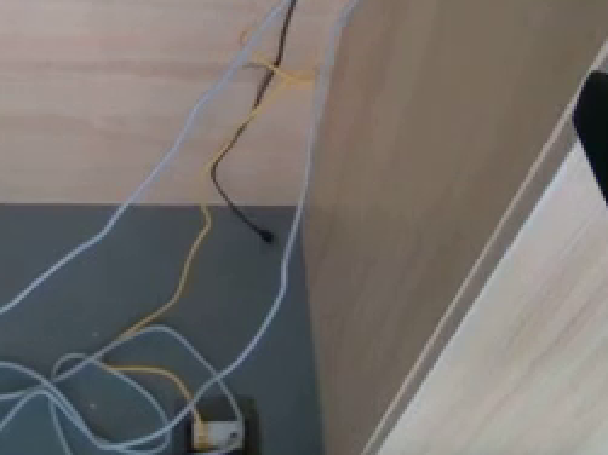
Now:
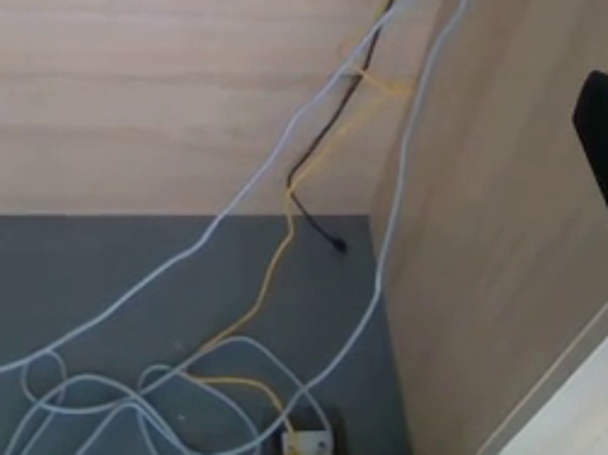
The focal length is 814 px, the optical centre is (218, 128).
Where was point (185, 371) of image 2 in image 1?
[100, 359]
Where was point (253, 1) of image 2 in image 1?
out of view
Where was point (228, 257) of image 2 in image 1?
[153, 246]
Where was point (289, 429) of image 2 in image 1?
[198, 419]
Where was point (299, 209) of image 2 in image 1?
[223, 199]
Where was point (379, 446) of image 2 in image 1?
[290, 437]
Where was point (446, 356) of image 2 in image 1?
[348, 348]
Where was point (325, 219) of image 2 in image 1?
[251, 209]
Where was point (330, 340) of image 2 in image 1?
[249, 330]
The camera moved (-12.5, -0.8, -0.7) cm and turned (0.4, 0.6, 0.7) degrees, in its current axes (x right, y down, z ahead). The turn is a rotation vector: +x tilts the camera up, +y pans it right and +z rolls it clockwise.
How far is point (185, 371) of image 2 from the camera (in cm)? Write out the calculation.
Same point in image 1: (100, 359)
Lens distortion: small
With the camera's turn undone = (100, 359) rotated by (-0.4, -0.6, -0.7) degrees = (94, 367)
Disparity in x = 94 - 185 = -91 px
Pixels from centre = 94 - 218 = -124 px
Depth = (focal length · move right - pixels from centre · move ahead) / disparity = (814 · (-12.5) - (-124) · (-0.7)) / (-91) = (-10175 - 86.8) / (-91) = -10261.8 / (-91) = 112.8 cm
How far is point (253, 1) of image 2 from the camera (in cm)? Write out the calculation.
Same point in image 1: out of view, so can't triangulate
Estimated depth ≈ 98.5 cm
